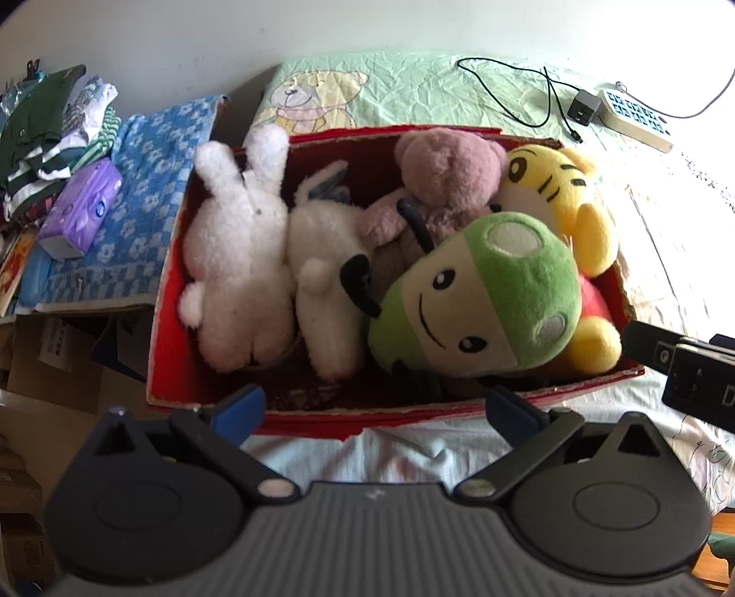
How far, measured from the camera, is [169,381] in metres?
0.175

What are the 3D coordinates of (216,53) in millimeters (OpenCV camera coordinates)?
(-312, -485, 468)

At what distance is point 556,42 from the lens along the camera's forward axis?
443 millimetres

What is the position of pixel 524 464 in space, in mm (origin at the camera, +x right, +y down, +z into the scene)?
(33, 36, 66)

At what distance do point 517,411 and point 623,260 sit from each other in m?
0.344

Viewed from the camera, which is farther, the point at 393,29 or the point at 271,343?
the point at 393,29

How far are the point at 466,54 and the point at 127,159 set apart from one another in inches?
25.64

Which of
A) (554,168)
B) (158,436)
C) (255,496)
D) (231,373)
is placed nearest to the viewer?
(255,496)

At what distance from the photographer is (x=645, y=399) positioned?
0.882 feet

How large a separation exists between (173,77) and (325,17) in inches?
13.28

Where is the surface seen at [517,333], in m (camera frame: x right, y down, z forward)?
(0.060, 0.012, 0.140)

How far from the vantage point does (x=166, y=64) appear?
0.460m

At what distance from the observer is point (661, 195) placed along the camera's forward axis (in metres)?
0.373

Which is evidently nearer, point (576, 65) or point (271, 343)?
point (271, 343)

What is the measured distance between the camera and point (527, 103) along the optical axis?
1.444 feet

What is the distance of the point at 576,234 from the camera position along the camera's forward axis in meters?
0.181

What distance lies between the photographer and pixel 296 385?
0.858 feet

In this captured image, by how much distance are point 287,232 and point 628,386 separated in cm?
34.7

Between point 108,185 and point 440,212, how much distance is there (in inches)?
20.36

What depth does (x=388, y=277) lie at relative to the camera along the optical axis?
21.5 centimetres

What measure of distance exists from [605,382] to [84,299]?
56.4 cm

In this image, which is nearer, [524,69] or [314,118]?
[314,118]

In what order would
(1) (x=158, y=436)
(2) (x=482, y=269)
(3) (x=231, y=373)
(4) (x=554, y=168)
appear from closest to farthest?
(1) (x=158, y=436) → (2) (x=482, y=269) → (4) (x=554, y=168) → (3) (x=231, y=373)
